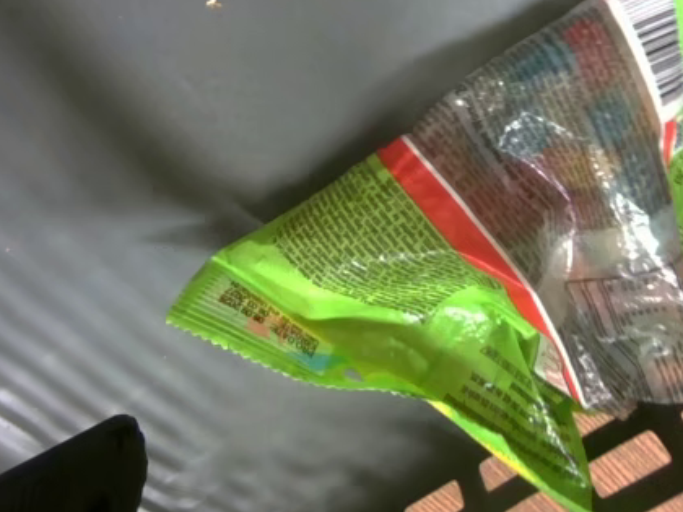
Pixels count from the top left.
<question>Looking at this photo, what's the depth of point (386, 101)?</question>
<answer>The z-distance from the camera to point (386, 101) is 16.0 cm.</answer>
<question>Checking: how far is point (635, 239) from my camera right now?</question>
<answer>The depth of point (635, 239) is 13.9 cm.</answer>
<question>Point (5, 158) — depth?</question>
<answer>The depth of point (5, 158) is 17.0 cm.</answer>
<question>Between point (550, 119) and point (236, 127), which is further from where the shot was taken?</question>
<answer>In terms of distance to the camera, between point (236, 127) and point (550, 119) the larger belongs to point (236, 127).</answer>
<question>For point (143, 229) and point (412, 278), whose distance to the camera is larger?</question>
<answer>Of point (143, 229) and point (412, 278), the more remote from the camera is point (143, 229).</answer>
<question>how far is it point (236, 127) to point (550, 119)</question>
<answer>The real-world distance between point (236, 127) and point (550, 119) is approximately 9.2 cm.</answer>
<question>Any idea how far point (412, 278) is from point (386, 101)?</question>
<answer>The straight-line distance between point (412, 278) and point (386, 101) is 5.5 cm.</answer>
